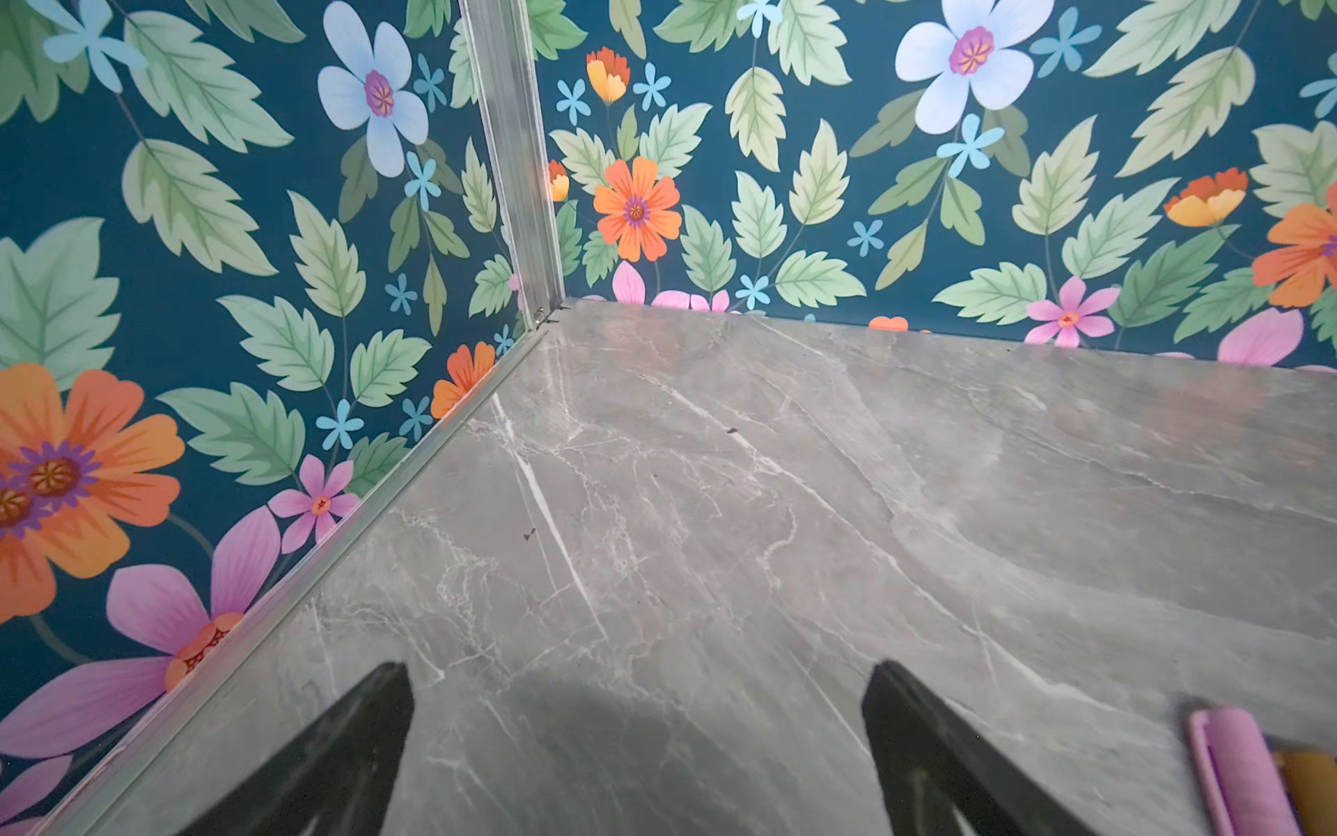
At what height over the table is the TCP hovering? 0.096 m.
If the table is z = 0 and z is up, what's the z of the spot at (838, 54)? 0.179 m.
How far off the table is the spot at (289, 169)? 0.149 m.
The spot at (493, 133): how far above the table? 0.139 m.
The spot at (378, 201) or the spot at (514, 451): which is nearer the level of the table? The spot at (514, 451).
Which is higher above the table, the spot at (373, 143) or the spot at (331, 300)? The spot at (373, 143).
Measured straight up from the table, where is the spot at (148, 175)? 0.160 m.
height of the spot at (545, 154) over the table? 0.118 m.
